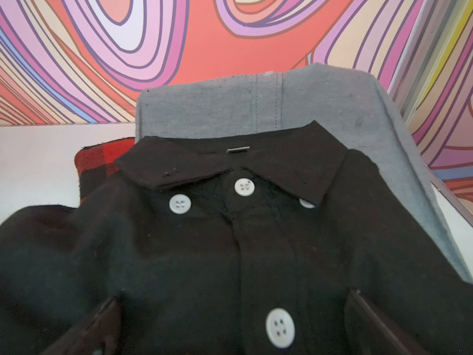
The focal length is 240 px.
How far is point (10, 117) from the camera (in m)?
0.434
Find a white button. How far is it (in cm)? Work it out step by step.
Position in the image: (280, 327)
Endpoints: (266, 331), (294, 325)
Size in the image = sqrt((294 - 266)^2 + (331 - 325)^2) = 29 px
Actual size ≈ 1.1 cm
Depth = focal length * actual size / size in the image = 240 * 1.1 / 29 = 9.1 cm
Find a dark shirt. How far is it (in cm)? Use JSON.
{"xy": [320, 235], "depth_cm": 12.5}
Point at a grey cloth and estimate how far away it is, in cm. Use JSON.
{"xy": [245, 104], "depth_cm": 23.0}
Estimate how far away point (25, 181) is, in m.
0.303
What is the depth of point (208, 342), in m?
0.090
